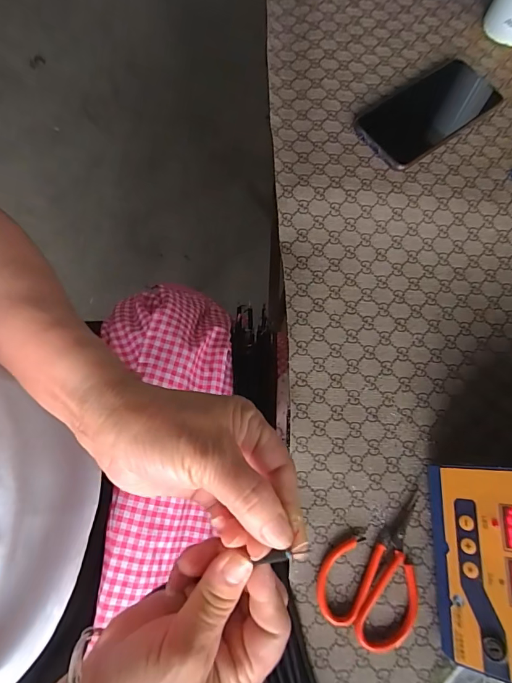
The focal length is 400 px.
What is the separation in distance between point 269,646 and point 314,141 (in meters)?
0.405

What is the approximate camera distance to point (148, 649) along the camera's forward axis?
0.189m

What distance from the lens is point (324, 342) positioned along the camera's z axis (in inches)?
14.12

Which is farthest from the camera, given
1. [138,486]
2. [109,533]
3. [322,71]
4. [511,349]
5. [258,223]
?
[258,223]

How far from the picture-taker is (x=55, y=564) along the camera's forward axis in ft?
0.873

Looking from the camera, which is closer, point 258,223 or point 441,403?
point 441,403

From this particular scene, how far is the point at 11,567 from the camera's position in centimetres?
24.2

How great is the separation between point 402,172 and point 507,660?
0.394 meters

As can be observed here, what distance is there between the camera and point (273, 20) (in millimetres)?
432

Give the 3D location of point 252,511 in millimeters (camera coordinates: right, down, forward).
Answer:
(-1, 77, 180)

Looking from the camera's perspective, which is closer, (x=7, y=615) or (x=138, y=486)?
(x=138, y=486)

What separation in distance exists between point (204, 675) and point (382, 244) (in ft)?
1.140

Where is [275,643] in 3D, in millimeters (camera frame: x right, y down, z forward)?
(10, 151, 198)

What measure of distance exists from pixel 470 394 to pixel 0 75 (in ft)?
4.573

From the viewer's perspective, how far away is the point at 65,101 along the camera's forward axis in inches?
44.72

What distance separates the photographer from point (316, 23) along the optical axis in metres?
0.432

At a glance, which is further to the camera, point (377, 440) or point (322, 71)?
point (322, 71)

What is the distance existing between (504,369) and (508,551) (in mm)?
158

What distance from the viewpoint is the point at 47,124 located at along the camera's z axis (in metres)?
1.135

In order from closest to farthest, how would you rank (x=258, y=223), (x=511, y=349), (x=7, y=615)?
(x=7, y=615)
(x=511, y=349)
(x=258, y=223)

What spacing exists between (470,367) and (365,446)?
0.403ft

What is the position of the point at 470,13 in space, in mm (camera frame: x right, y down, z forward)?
(246, -376, 456)

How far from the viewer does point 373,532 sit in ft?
1.049
